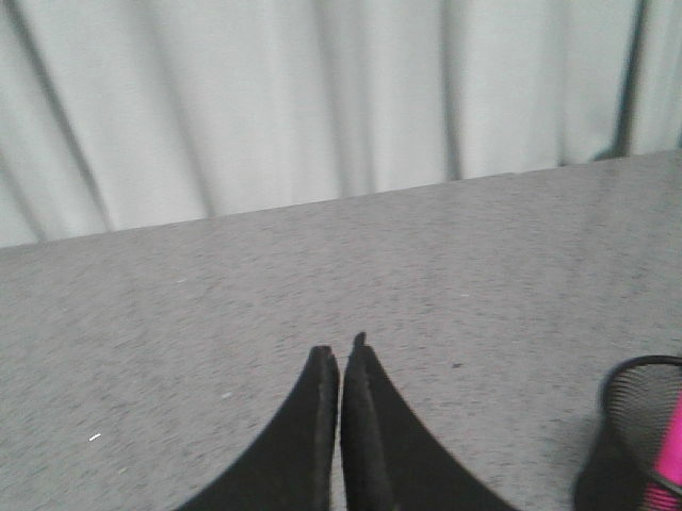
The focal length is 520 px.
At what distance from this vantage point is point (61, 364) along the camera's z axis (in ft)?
1.398

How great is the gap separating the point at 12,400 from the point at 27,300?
0.118 m

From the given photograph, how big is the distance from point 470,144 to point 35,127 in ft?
1.506

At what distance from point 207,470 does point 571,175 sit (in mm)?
523

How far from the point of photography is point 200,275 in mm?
512

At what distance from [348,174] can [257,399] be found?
0.306 m

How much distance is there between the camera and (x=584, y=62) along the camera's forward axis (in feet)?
2.040

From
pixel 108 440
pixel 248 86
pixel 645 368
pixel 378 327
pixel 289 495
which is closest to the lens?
pixel 289 495

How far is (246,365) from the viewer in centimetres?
42.0

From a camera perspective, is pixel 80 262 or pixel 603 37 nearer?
pixel 80 262

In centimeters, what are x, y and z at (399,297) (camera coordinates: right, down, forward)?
(5.2, 5.8, 47.8)

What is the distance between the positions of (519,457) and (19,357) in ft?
1.290

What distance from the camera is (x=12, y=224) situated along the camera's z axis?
1.785 ft

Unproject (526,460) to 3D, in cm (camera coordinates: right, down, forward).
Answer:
(12.2, 14.9, 34.8)

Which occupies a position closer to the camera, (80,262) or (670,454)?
(670,454)

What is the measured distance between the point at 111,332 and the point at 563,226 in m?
0.454

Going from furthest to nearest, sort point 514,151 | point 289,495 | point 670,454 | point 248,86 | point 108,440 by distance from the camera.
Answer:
1. point 514,151
2. point 248,86
3. point 108,440
4. point 670,454
5. point 289,495

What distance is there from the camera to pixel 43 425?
38.2 cm

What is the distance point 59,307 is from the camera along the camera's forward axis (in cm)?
48.2

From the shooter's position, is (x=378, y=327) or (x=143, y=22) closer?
(x=378, y=327)

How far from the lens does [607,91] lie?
0.654m

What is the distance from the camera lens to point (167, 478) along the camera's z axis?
0.347 m

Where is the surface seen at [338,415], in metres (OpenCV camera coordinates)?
(-0.001, 0.035, 0.101)
